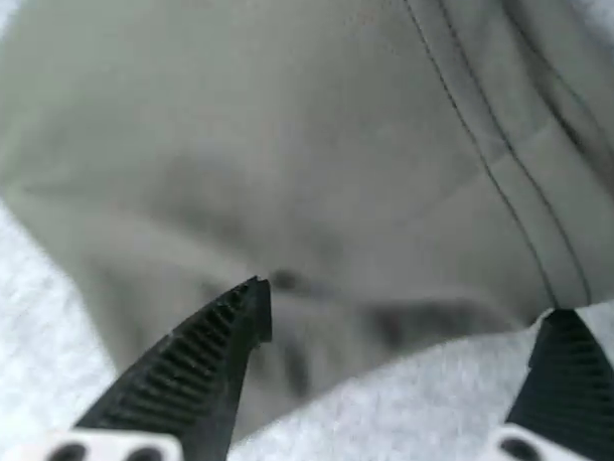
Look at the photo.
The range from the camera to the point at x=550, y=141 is 4.5 in.
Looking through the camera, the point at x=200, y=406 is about 3.5 in away.
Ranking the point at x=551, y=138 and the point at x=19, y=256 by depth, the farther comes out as the point at x=19, y=256.
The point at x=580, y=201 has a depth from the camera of 4.5 in.
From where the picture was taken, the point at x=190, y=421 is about 3.3 in away.
